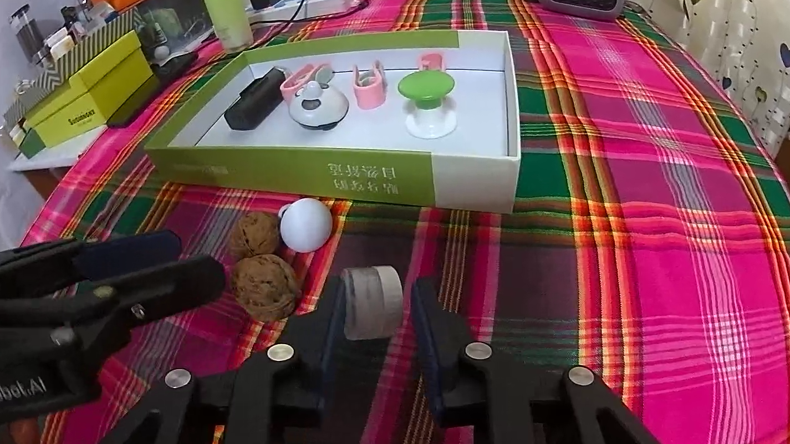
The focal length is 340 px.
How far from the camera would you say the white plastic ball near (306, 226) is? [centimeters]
15.0 centimeters
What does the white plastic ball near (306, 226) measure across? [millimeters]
25 millimeters
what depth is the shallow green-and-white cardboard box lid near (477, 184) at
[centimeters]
14.6 centimeters
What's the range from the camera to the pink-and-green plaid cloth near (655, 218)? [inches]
5.2 inches
